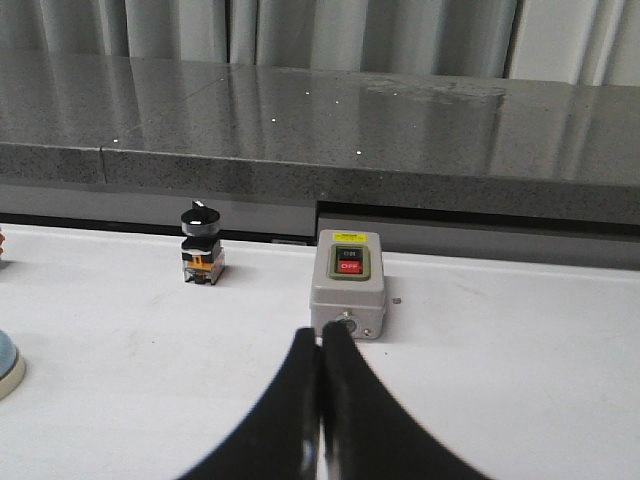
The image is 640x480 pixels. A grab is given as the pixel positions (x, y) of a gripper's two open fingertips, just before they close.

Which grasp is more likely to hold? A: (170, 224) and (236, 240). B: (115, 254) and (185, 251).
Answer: A

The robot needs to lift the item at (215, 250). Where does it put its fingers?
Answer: [[169, 238], [233, 233]]

